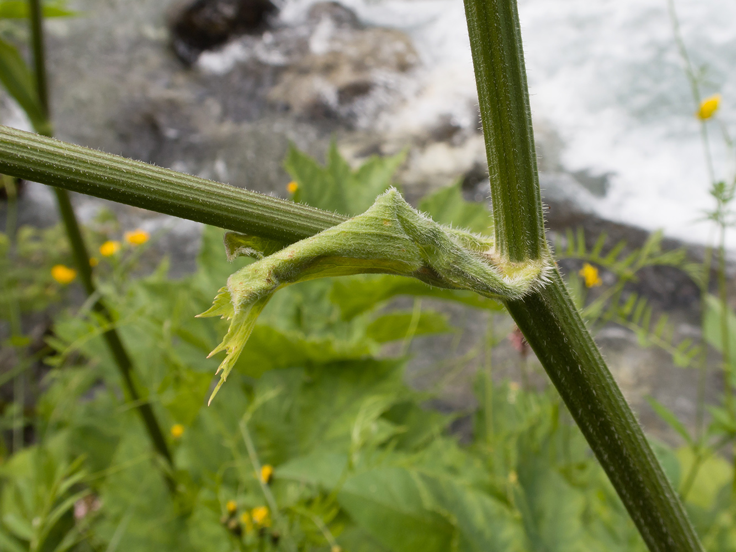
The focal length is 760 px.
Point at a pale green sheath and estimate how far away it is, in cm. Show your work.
Position in the image: (364, 255)
Endpoints: (219, 291), (546, 255)
Apparent size = sqrt((546 - 219)^2 + (291 - 255)^2) = 329 px
True size: about 7.5 cm
Depth = focal length * true size / apparent size = 760 * 7.5 / 329 = 17.3 cm
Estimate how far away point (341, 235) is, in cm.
17.1
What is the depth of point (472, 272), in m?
0.177
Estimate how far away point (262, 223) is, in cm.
17.2
